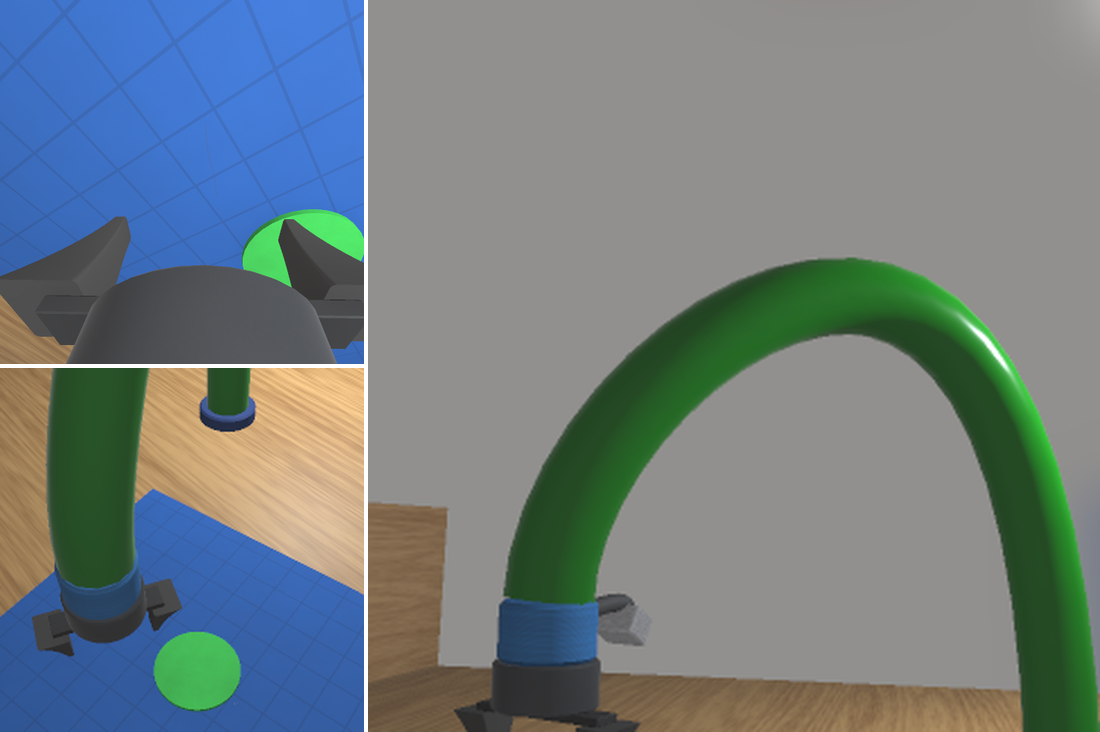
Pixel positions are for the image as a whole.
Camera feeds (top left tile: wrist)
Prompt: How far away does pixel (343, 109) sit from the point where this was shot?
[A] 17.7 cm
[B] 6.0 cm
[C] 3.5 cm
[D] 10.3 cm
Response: [D]

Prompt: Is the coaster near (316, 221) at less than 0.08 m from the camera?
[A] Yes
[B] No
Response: [B]

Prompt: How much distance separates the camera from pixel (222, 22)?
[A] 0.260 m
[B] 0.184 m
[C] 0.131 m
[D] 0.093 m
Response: [D]

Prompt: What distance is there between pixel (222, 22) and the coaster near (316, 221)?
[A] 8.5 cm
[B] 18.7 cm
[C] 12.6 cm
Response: [C]

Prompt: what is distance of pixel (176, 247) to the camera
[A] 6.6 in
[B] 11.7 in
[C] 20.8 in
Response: [A]

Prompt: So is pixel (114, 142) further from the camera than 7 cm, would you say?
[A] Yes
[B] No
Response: [A]

